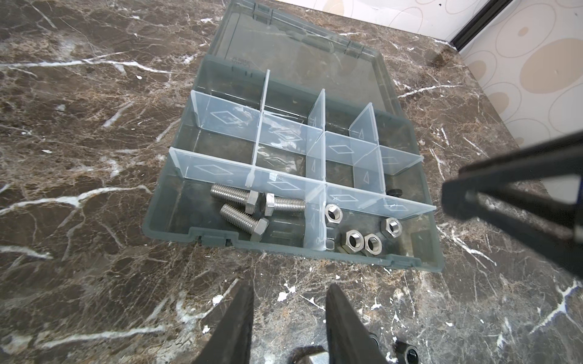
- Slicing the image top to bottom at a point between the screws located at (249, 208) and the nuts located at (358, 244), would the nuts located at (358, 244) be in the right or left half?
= right
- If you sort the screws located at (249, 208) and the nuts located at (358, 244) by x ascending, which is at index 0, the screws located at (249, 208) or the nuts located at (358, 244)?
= the screws
